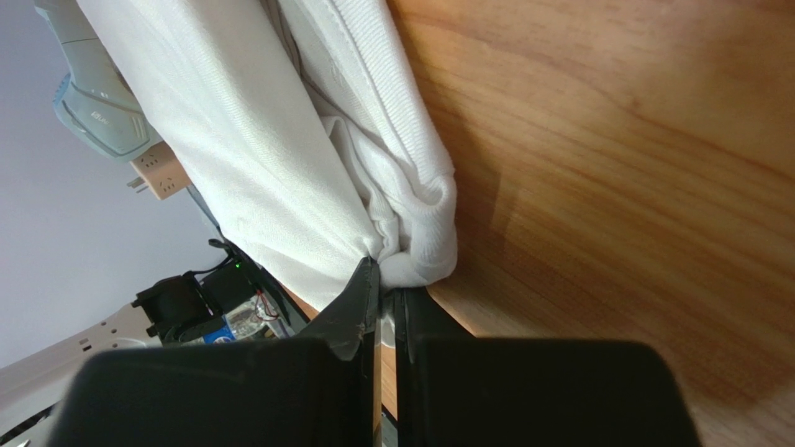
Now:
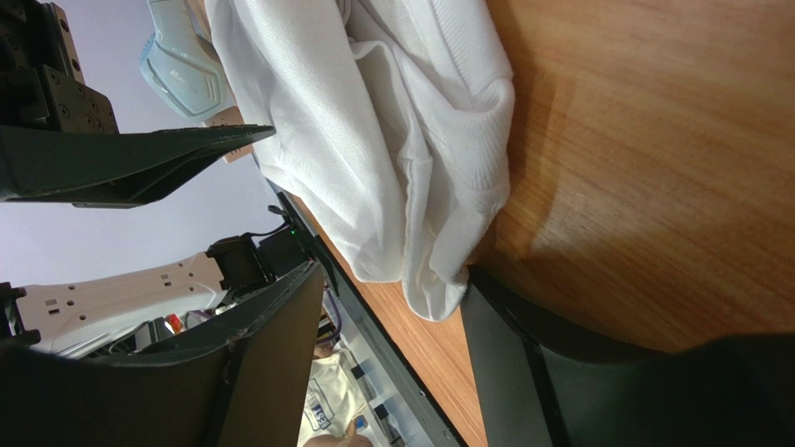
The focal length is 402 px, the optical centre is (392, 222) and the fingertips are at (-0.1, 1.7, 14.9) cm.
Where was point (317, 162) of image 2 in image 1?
[288, 232]
